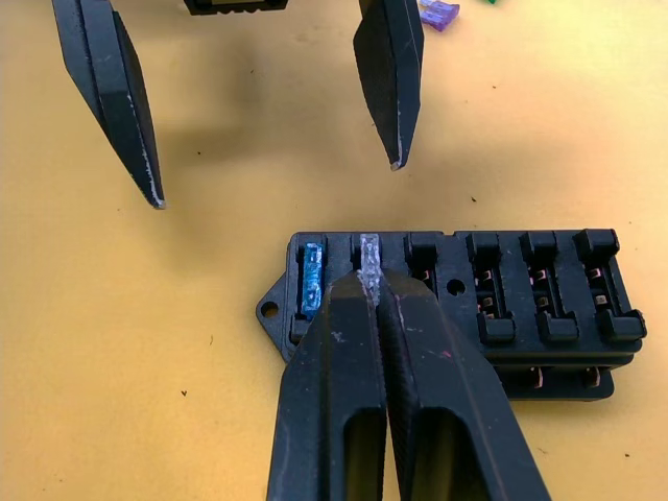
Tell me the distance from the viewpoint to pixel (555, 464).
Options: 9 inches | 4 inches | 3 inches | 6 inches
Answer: 4 inches
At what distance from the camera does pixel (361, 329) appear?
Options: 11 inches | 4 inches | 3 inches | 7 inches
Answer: 3 inches
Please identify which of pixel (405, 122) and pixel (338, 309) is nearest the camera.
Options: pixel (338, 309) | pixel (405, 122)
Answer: pixel (338, 309)
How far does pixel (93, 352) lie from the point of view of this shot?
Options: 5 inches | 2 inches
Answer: 5 inches
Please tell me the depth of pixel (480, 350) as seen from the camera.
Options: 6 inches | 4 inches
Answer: 4 inches
